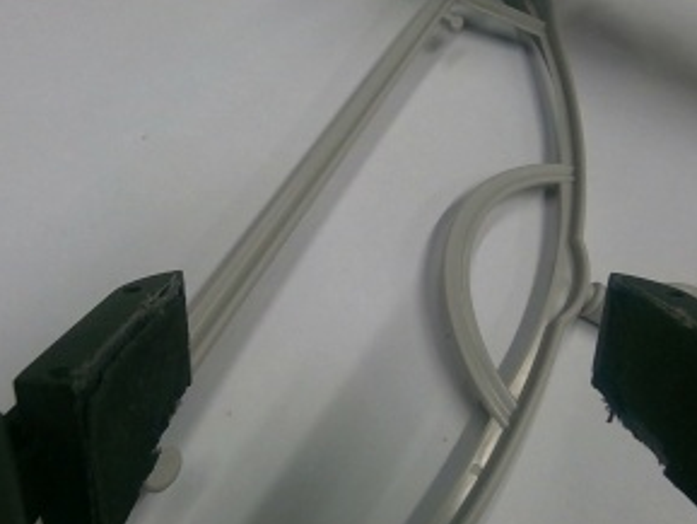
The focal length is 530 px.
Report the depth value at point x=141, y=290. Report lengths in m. 0.087
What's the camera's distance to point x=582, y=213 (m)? 0.219
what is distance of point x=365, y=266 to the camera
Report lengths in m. 0.180
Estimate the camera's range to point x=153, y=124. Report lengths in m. 0.195
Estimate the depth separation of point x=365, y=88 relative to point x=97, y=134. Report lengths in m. 0.051
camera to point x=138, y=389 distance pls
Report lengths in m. 0.076
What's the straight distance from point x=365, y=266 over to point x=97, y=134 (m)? 0.107
